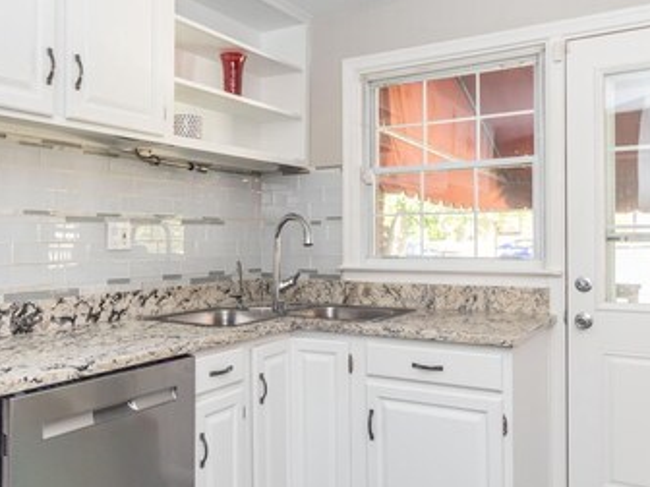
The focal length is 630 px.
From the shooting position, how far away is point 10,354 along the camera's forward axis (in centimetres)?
170

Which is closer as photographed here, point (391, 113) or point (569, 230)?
point (569, 230)

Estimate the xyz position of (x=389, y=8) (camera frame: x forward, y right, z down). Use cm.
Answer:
(297, 30, -111)

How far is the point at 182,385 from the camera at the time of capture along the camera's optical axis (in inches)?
74.2

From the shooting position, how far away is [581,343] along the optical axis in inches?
101

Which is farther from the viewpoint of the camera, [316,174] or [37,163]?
[316,174]

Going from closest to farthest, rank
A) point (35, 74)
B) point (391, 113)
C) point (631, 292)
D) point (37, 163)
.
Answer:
point (35, 74) → point (37, 163) → point (631, 292) → point (391, 113)

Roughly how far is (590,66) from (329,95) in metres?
1.19

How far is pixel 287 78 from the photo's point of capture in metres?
3.20

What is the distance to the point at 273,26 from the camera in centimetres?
316

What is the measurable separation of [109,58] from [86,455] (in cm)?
122

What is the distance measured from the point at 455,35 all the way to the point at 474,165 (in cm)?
58

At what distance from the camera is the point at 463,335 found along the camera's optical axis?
210cm

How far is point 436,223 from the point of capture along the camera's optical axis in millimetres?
2963

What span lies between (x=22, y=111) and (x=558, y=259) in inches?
80.0

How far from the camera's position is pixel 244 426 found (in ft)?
7.16

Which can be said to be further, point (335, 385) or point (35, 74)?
point (335, 385)

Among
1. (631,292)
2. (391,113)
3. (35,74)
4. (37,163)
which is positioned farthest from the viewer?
(391,113)

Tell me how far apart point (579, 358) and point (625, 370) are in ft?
0.55

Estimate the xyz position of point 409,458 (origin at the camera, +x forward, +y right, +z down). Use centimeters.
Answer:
(224, 29, 75)

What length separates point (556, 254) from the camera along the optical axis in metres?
2.60

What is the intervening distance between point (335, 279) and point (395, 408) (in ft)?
3.13

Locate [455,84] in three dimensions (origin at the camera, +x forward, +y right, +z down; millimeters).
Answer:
(2924, 598, -738)
